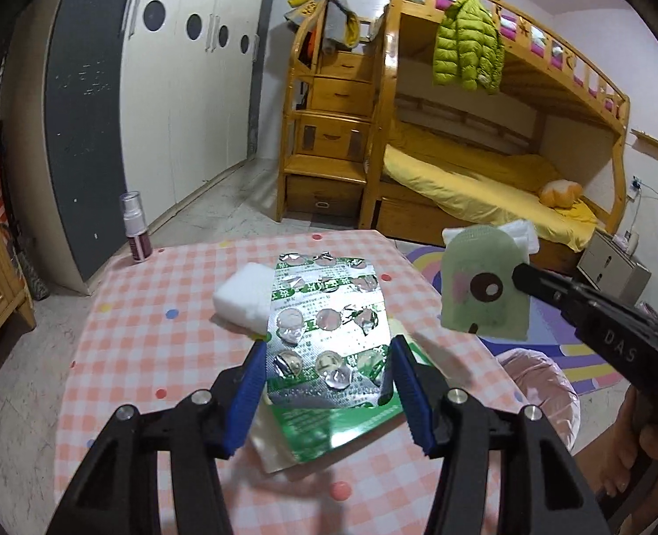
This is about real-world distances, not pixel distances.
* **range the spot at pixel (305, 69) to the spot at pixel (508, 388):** 158 cm
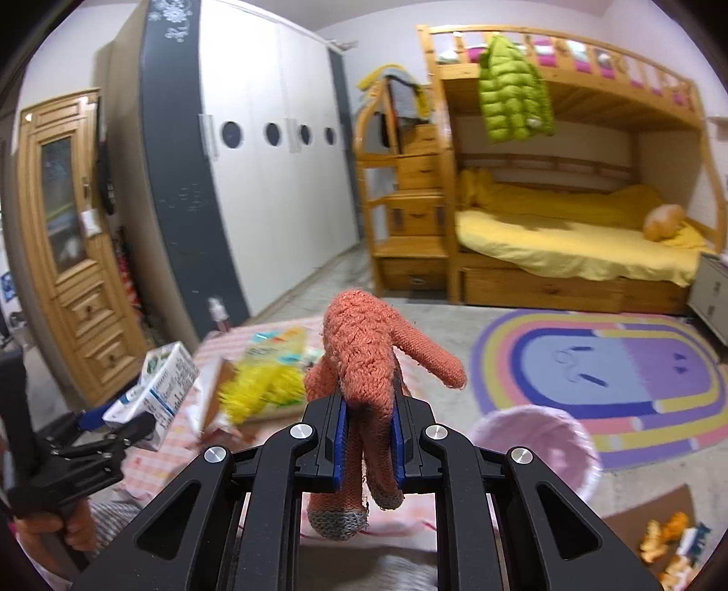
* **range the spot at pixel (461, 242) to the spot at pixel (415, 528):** 127 cm
